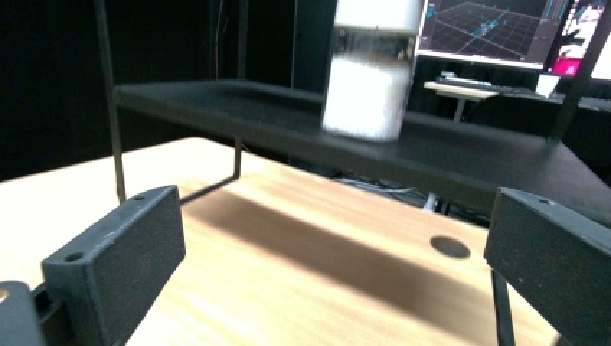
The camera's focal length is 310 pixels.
Q1. the depth at the monitor @ [492, 29]? In m, please.
A1. 1.41 metres

Q2. The spot at [519, 64]: less than 3 metres from camera? Answer yes or no.
A2. yes

Q3. Estimate the real-world distance between the spot at [519, 64] and the spot at [461, 42]. In m, please.
A3. 0.27 metres

Q4. the depth at the spot at [469, 29]? In m, please.
A4. 1.45 metres

Q5. What distance is there between the spot at [505, 74] and the monitor @ [492, 29]? In m, please.
A5. 0.21 metres

Q6. Any idea how far the spot at [444, 62] is from the spot at [467, 48]? In m, please.
A6. 0.12 metres

Q7. What is the true 3D distance from the spot at [444, 35] to the spot at [469, 29]? In m, please.
A7. 0.11 metres

